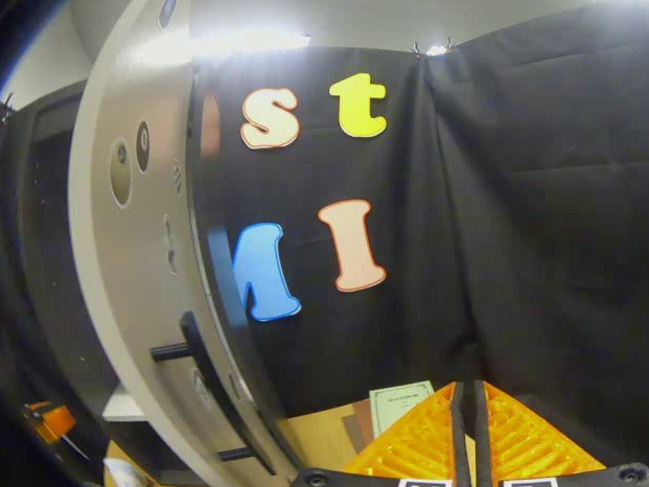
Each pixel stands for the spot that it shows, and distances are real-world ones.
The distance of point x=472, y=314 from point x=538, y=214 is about 42.6 cm.
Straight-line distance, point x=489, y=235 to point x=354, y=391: 68.4 cm.
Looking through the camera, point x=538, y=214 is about 73.3 cm away.
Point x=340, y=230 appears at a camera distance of 96.4 cm.
